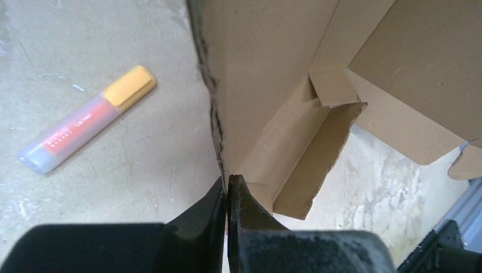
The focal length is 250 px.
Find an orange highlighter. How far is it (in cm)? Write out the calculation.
Pixel: (85, 128)
Endpoints: (79, 108), (98, 133)
Size in pixels = sqrt((98 - 79)^2 + (133 - 108)^2) = 31 px
Real size: about 2.4 cm
Depth = focal length * real size / size in pixels = 250 * 2.4 / 31 = 19.4 cm
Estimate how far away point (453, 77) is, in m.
0.269
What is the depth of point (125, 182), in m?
0.215
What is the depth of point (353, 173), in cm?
36.8
